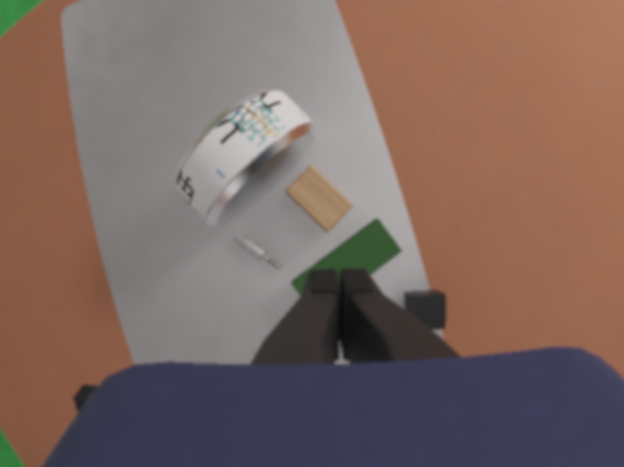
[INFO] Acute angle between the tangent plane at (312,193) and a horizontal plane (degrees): 0
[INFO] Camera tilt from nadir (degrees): 2
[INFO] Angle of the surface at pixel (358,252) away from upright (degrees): 90
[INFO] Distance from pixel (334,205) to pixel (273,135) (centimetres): 6.8
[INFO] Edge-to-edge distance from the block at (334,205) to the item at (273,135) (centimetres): 0.9
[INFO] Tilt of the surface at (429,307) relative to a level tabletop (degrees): 0
